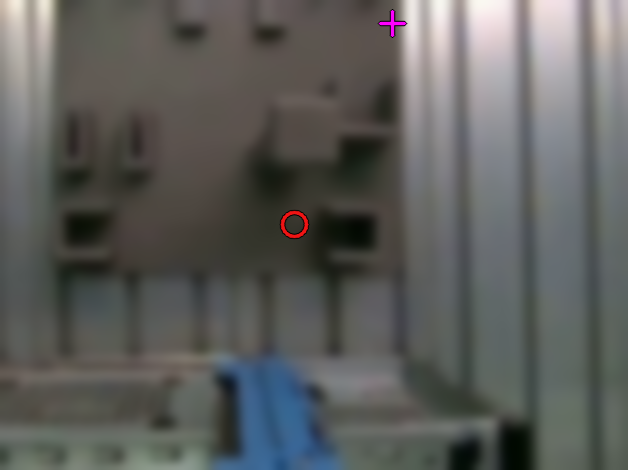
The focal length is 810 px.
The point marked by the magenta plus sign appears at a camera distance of 487 mm.
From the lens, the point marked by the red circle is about 482 mm away.
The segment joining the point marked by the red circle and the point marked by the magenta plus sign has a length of 133 mm.
